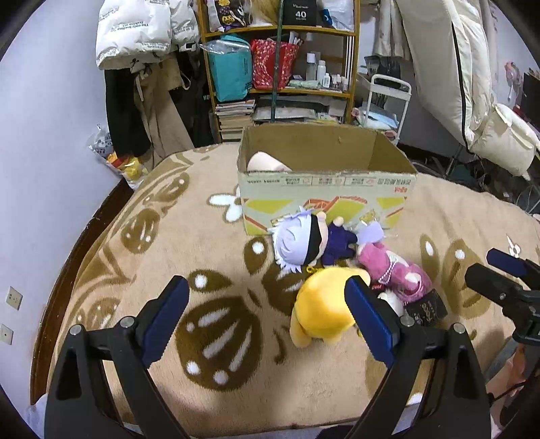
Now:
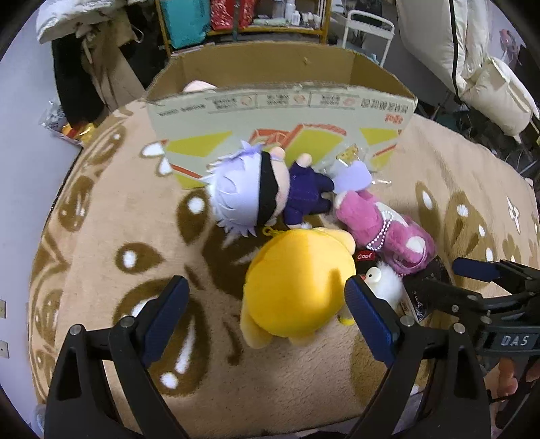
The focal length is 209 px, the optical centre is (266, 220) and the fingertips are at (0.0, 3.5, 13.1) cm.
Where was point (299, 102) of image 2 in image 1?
[338, 182]
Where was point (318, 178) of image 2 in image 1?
[347, 234]
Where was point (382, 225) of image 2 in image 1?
[389, 265]
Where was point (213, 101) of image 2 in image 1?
[285, 178]
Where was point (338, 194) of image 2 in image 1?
[360, 244]
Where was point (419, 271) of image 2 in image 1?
[418, 300]
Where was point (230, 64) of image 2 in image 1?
[283, 139]
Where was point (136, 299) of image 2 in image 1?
[204, 311]
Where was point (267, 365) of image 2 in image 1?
[304, 365]
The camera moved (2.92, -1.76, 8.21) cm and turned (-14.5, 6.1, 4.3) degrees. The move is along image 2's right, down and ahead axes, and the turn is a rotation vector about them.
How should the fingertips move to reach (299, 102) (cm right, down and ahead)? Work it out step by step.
Match in image 1: (338, 182)
Lens distortion: too large to triangulate
Estimated depth ≈ 13.5 cm
Right of the camera ≈ 2.4 cm
Down from the camera ≈ -8.7 cm
From the fingertips = (right, down, depth) − fingertips = (2.4, -8.7, 13.5) − (0.0, 3.5, 13.1) = (2.4, -12.2, 0.4) cm
Between the fingers? no
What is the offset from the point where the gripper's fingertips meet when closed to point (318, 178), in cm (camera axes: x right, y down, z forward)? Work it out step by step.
Match in image 1: (347, 234)
Lens distortion: small
With the camera's turn undone = (347, 234) rotated by (14.5, -6.1, -4.3) degrees = (322, 176)
Disparity in x = 322 − 318 = 4 px, too small to triangulate
Estimated depth ≈ 17.8 cm
Right of the camera ≈ 4.6 cm
Down from the camera ≈ -3.7 cm
From the fingertips = (right, down, depth) − fingertips = (4.6, -3.7, 17.8) − (0.0, 3.5, 13.1) = (4.6, -7.2, 4.7) cm
Between the fingers? no
